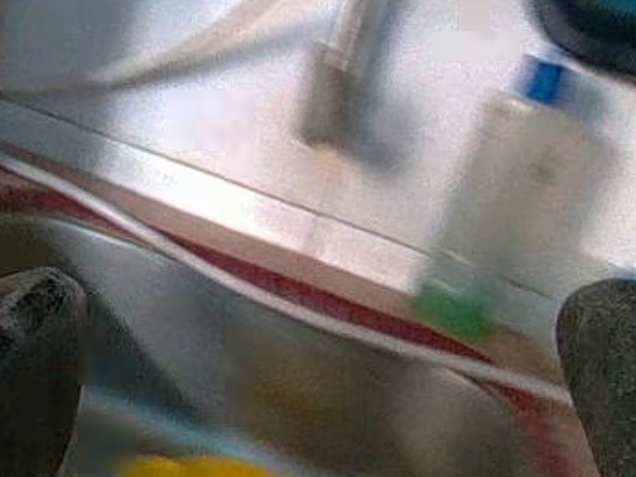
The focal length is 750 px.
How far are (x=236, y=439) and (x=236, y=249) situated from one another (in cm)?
14.5

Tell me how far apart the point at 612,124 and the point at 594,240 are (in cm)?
8.8

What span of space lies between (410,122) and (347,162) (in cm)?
5.7

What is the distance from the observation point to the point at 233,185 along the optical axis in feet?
1.99

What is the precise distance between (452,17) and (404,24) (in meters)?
0.04

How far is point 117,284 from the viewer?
54.0 cm

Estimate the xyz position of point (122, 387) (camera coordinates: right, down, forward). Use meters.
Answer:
(-0.151, 0.114, 0.556)

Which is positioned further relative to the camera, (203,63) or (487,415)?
(203,63)

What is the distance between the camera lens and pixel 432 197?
1.946 ft

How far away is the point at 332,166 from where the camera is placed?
23.44 inches

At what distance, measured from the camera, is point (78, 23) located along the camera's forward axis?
1.928 feet

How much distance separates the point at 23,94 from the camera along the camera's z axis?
604mm

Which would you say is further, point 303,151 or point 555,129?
point 303,151

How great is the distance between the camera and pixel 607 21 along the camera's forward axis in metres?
0.51

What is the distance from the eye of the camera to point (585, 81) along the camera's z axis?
1.845 ft

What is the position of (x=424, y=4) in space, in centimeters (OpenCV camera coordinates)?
(7.7, -17.3, 55.9)

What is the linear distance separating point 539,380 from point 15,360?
0.48 metres

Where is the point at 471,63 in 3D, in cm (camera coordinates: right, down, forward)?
(11.2, -13.0, 56.6)

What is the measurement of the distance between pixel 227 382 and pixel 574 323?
46.5cm

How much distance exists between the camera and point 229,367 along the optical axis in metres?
0.55
